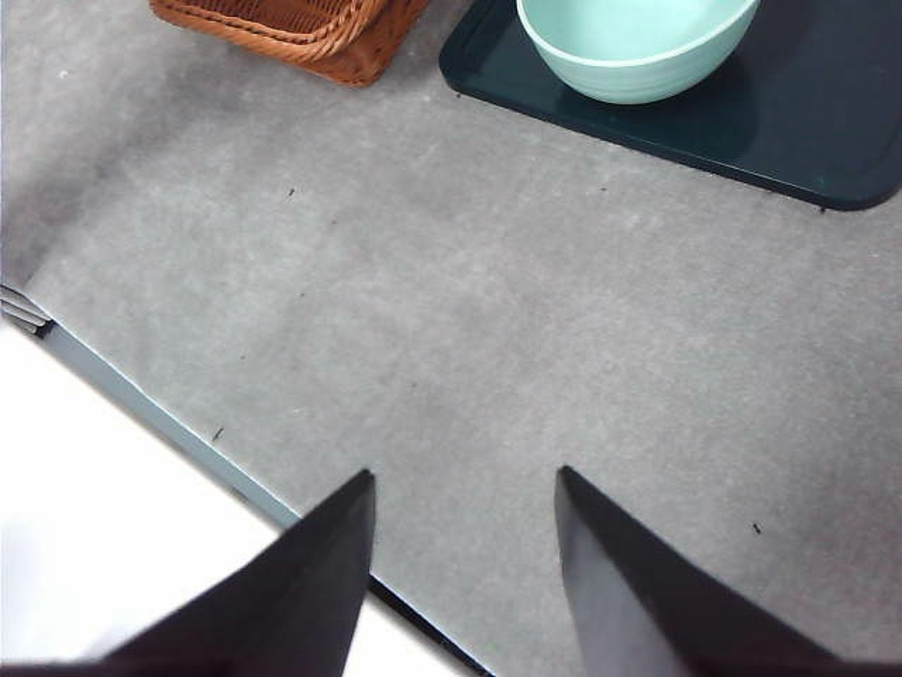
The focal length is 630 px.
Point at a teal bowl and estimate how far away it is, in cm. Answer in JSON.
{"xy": [618, 50], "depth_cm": 36.1}
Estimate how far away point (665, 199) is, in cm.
32.4
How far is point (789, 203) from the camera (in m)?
0.303
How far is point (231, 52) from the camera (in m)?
0.483
